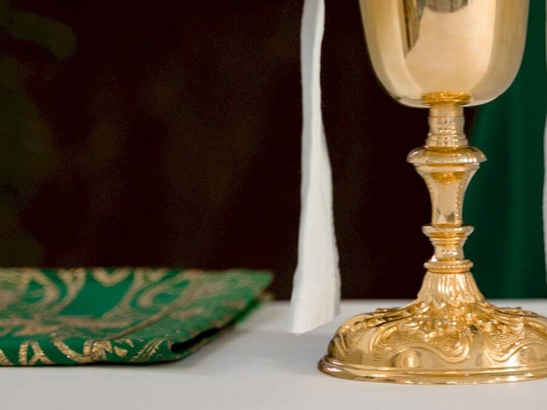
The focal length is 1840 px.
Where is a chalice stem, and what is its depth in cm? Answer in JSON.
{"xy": [447, 207], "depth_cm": 87.8}
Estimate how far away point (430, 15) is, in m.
0.85
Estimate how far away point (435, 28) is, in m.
0.85
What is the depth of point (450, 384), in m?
0.83
